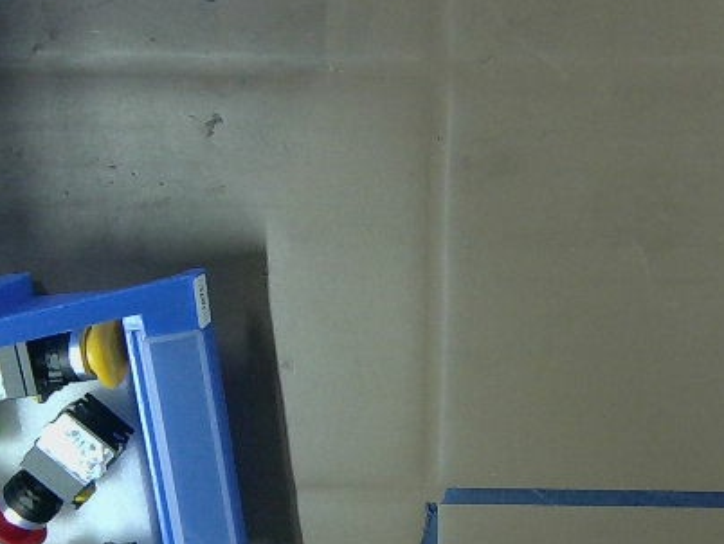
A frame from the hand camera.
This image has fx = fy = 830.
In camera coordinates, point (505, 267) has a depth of 44 centimeters.
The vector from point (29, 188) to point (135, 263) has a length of 7 centimeters.
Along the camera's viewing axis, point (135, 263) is 45 centimeters out.
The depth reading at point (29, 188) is 45 centimeters.
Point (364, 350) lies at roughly 45 centimeters from the camera.
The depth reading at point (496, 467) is 46 centimeters.
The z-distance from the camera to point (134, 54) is 43 centimeters.
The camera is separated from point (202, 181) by 44 centimeters.
